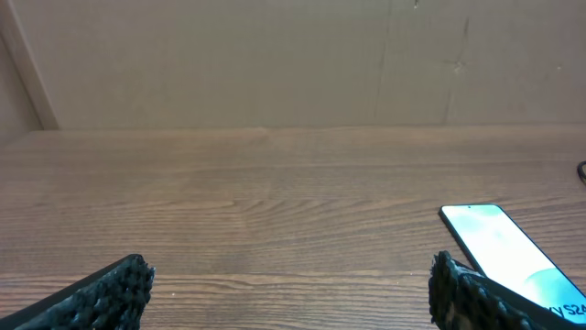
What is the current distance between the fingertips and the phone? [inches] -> The phone is 12.1in away.
